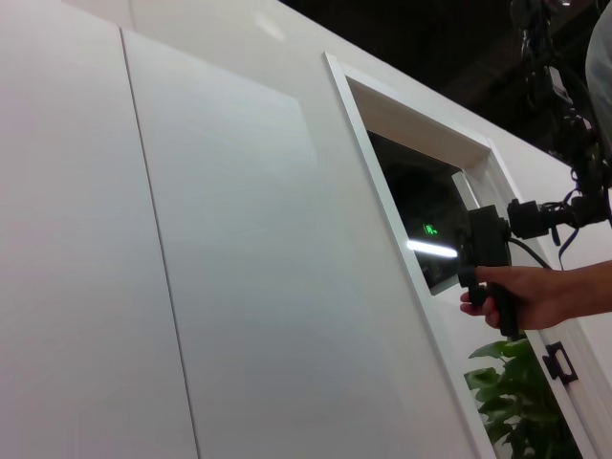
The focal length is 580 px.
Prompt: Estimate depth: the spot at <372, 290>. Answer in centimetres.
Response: 118.8

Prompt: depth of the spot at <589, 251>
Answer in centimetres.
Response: 240.5

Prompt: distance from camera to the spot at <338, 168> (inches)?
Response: 51.9

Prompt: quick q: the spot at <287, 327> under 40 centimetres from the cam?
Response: no

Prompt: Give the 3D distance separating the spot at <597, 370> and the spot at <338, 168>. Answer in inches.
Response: 50.6

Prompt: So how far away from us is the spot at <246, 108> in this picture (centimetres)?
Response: 114.5

